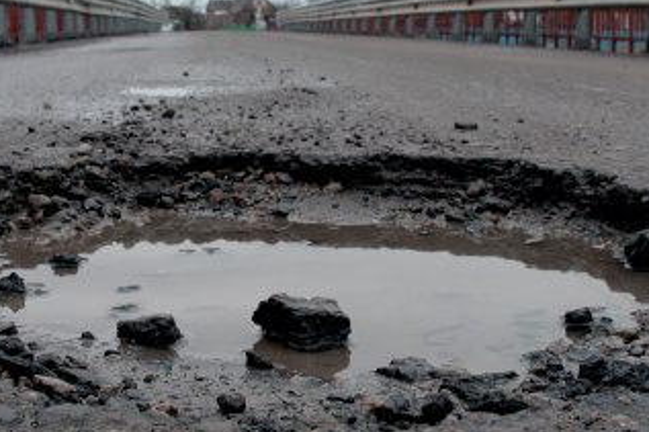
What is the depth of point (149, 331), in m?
2.533
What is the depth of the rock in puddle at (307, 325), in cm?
254.6
